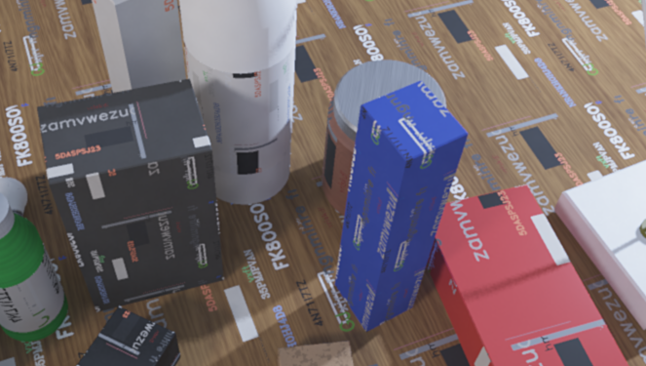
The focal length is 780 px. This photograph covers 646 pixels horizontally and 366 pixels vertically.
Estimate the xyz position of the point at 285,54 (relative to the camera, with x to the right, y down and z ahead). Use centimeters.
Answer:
(-2.5, -8.6, 52.4)

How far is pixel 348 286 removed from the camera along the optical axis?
1.868ft

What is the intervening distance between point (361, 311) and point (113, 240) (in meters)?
0.18

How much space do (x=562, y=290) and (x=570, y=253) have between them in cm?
7.5

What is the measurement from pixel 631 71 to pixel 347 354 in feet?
1.38

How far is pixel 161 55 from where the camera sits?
0.54 meters

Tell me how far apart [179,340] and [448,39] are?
0.39 meters

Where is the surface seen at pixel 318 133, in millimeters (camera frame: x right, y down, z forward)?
(-4, -43, 684)

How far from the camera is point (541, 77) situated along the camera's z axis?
2.433 feet

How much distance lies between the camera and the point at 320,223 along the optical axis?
0.63m

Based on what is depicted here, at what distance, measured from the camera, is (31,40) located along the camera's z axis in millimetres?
730

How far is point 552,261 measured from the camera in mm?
573

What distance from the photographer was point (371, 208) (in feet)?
1.56

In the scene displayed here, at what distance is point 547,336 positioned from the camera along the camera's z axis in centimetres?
53.6

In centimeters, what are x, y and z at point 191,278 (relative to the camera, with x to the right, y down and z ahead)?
(-9.6, 7.0, 57.5)

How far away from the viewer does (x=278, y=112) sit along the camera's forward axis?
0.56 meters

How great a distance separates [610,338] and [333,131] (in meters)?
0.24
